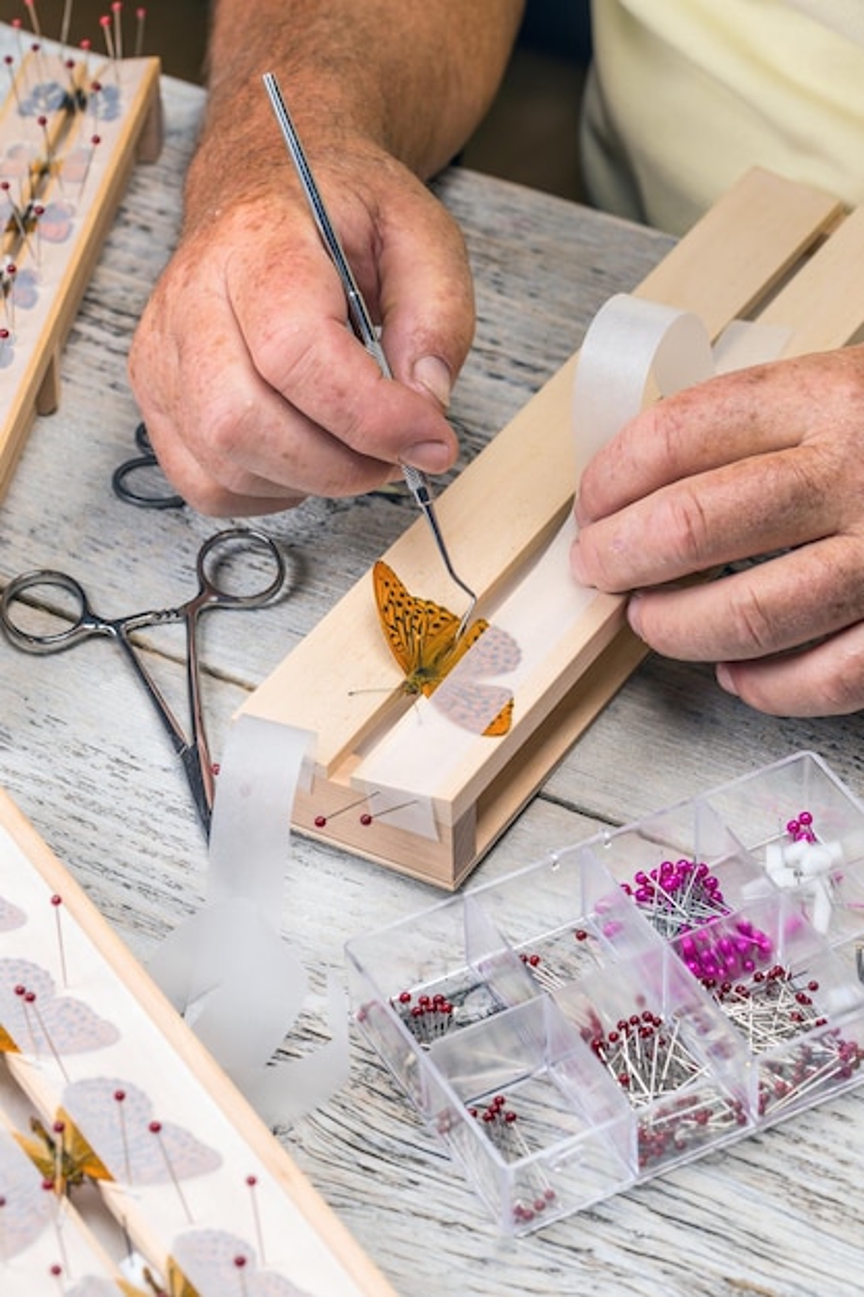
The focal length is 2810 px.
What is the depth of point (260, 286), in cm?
82.8
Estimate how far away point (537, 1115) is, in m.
0.742
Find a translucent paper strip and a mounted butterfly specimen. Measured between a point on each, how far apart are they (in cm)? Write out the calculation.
Translucent paper strip: pixel (245, 933), depth ~ 76.6 cm
Mounted butterfly specimen: pixel (448, 655), depth ~ 81.0 cm
Difference across the image ~ 9.4 cm
Depth difference = 81.0 - 76.6 = 4.4 cm
Distance = sqrt(difference across the image**2 + depth difference**2) = sqrt(9.4**2 + 4.4**2) = 10.4 cm
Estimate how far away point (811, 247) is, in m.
0.982
